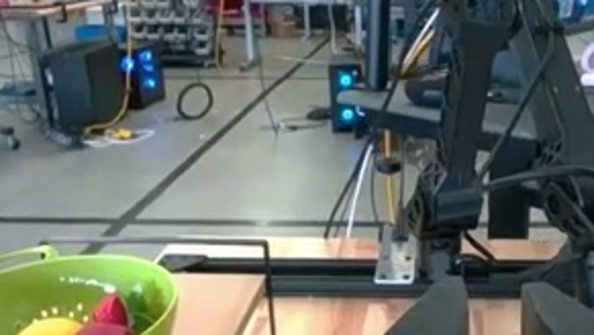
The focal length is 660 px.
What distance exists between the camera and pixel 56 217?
2.833m

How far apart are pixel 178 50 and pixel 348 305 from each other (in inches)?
163.94

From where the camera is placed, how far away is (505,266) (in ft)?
2.173

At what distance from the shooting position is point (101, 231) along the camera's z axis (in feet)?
8.846

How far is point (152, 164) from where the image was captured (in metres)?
3.281

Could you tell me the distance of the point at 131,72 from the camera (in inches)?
165.13

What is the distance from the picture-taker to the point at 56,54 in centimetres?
370.2

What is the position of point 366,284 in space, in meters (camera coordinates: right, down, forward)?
(0.070, 0.115, 0.647)

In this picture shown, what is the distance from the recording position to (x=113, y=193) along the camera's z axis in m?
3.010

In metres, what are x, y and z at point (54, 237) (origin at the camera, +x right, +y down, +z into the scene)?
(-0.881, 0.267, 2.689)

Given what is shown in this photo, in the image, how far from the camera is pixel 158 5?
4512 mm

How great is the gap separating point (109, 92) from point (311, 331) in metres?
3.555

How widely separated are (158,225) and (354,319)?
2167 millimetres

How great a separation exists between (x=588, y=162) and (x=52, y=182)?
2.973 meters

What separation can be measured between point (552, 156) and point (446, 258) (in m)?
0.206

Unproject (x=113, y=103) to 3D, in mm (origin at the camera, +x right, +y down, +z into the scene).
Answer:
(-980, -351, 3950)

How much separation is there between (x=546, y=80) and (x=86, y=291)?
0.369 meters

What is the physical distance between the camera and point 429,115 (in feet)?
2.360
